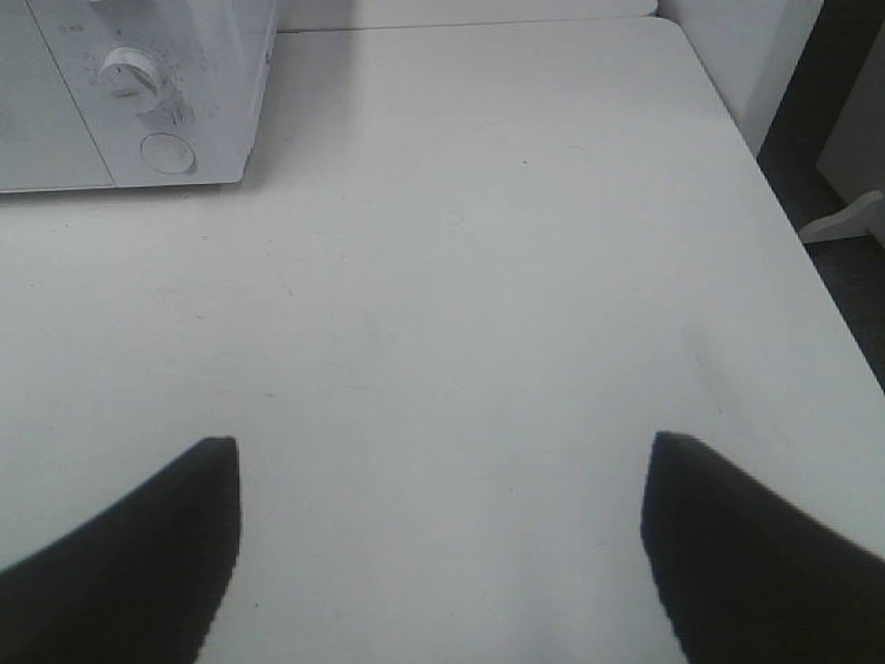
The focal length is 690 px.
Q1. To aim at the smooth white round plastic knob at pixel (133, 79), must I shift up or down in what my camera sees?
A1. Up

Q2. How far must you still advance to be level with the smooth white round plastic knob at pixel (133, 79) in cm?
A2. 35.1 cm

Q3. Give the horizontal offset in the image from the fingertips to the smooth white round plastic knob at pixel (133, 79). Answer in cm.
A3. Left: 18.2 cm

Q4. Side of the round button at pixel (168, 152) with respect to the end effector: left or right?
A4. Left

